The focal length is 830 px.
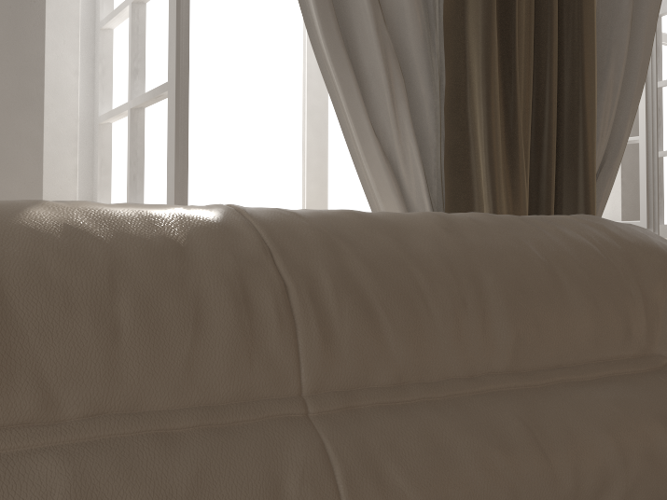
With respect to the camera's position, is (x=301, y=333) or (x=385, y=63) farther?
(x=385, y=63)

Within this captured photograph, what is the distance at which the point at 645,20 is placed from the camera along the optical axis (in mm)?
2374

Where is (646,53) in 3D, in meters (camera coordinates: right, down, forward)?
(0.92, -0.58, 2.38)

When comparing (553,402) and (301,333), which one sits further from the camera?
(553,402)

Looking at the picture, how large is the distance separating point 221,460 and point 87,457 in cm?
13

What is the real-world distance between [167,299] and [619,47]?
72.0 inches

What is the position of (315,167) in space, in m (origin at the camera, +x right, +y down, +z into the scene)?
(-0.06, -0.28, 2.78)

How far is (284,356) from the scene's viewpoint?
3.07 feet

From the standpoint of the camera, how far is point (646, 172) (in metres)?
2.65

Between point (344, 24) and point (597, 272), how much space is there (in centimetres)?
95

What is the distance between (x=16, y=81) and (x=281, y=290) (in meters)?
1.18

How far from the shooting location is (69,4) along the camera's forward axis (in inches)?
89.3

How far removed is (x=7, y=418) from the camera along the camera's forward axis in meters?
0.78

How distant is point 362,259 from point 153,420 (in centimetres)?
35

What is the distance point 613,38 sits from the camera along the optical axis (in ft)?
7.55

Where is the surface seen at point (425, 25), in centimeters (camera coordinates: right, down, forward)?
(22, -54, 197)

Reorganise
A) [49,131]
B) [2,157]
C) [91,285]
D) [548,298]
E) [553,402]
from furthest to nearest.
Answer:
[49,131], [2,157], [548,298], [553,402], [91,285]

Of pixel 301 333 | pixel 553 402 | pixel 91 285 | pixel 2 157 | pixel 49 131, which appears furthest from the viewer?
pixel 49 131

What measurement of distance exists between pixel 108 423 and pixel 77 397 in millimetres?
39

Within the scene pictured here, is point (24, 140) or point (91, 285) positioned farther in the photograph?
point (24, 140)

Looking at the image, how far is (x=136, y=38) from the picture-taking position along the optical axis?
2.12 metres

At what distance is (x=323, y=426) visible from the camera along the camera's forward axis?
0.92 meters

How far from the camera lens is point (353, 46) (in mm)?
1921
